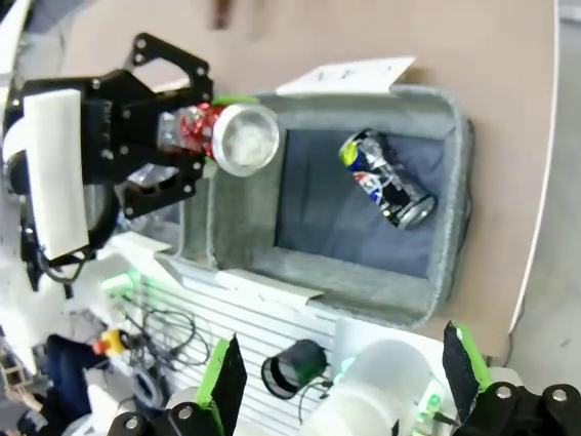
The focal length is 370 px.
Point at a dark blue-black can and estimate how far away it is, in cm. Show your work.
Location: (386, 180)
Edge pixels: (352, 136), (422, 221)
Size in pixels = sqrt((422 - 352)^2 + (221 - 136)^2) = 110 px
True size: about 11.9 cm
Depth = focal length * true size / size in pixels = 370 * 11.9 / 110 = 40.0 cm
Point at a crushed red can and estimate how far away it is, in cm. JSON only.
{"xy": [220, 131], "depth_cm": 22.3}
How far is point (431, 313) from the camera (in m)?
0.321
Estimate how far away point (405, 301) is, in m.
0.411
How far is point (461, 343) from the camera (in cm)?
12.0
